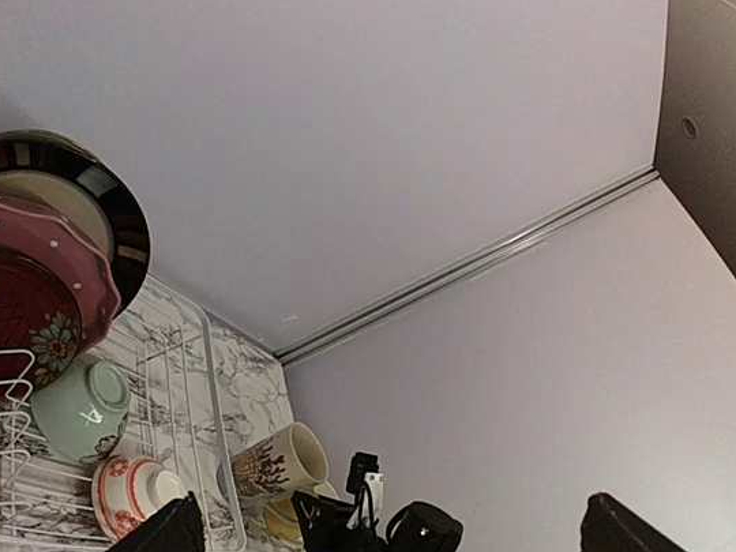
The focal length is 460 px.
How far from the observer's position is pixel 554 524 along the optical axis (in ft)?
2.187

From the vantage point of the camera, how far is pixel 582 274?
2.807ft

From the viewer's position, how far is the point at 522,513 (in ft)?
2.286

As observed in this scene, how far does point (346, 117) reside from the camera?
598 millimetres

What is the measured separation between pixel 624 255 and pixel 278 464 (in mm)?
752

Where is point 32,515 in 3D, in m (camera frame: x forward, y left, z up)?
(0.301, 0.307, -0.212)

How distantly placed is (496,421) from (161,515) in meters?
0.796

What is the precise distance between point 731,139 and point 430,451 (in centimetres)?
202.5

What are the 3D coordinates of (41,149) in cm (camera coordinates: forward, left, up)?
(26.8, 23.7, 9.3)

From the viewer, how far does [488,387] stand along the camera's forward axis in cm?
83.1

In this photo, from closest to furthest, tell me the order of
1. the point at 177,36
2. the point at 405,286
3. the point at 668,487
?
the point at 177,36 < the point at 668,487 < the point at 405,286

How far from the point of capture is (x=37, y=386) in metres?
0.341

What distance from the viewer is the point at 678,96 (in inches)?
73.15

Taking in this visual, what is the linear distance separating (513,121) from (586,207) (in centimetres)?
33.3

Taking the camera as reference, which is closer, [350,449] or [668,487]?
[668,487]

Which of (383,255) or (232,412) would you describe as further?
(383,255)

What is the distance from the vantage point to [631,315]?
77.7 cm

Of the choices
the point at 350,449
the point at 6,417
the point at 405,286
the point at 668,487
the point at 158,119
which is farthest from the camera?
the point at 405,286

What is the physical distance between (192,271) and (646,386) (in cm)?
82.1

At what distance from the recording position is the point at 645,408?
27.27 inches

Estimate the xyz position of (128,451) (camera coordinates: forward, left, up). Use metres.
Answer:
(0.462, 0.282, -0.202)

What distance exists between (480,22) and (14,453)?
715 millimetres
